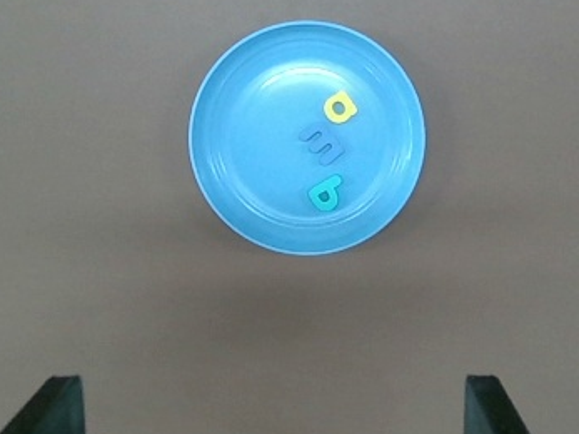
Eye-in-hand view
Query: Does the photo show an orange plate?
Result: no
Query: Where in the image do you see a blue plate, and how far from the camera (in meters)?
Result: (254, 141), 0.558 m
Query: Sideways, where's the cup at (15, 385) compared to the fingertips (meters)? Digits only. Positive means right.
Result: not in this picture
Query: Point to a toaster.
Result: no toaster visible
